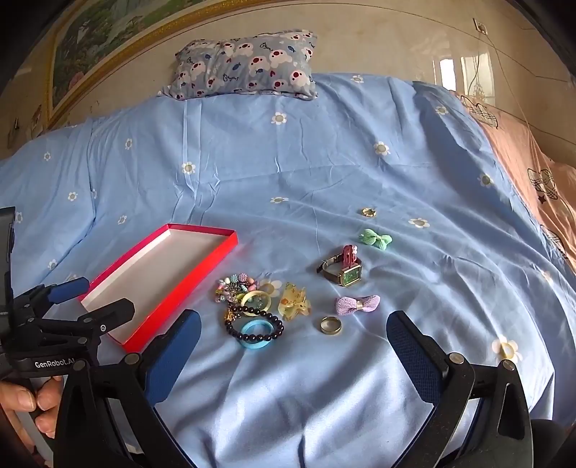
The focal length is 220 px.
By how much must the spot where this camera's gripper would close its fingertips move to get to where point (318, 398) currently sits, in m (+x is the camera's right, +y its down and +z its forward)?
(0.020, 0.091, 0.025)

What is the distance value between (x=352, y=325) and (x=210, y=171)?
0.61 metres

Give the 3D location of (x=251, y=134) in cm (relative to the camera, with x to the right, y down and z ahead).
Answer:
(-13.0, -35.5, 62.3)

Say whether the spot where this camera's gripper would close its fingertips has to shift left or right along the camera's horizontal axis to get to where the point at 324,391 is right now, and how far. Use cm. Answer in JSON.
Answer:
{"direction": "right", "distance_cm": 2.6}

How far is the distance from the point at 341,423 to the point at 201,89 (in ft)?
2.95

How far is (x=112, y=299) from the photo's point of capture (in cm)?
29.2

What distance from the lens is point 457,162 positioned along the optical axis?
0.47m

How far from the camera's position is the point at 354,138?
57.8cm

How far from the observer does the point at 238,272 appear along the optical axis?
341 mm

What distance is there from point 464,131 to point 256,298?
29.07 inches

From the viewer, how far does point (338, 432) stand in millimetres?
129

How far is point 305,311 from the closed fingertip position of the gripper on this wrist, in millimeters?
129

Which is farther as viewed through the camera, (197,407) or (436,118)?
(436,118)

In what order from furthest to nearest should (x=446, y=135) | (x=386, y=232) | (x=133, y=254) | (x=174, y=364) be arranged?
(x=446, y=135), (x=133, y=254), (x=386, y=232), (x=174, y=364)

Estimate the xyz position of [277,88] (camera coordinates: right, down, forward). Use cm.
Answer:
(-5.0, -51.1, 58.1)

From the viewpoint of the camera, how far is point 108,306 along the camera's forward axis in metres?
0.12

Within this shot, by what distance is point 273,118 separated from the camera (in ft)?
2.01

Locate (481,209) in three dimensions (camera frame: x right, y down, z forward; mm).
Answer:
(479, -96, 402)

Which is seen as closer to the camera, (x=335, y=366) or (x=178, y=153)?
(x=335, y=366)

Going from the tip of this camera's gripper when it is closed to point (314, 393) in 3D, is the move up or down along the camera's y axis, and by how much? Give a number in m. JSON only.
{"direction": "down", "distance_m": 0.089}

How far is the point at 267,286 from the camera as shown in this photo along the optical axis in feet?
1.00

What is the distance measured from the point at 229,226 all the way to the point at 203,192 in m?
0.24

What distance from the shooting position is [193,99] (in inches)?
23.51

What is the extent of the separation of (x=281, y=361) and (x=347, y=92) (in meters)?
0.75

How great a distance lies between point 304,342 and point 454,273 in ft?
0.77

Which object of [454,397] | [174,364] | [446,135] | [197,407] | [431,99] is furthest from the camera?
[431,99]
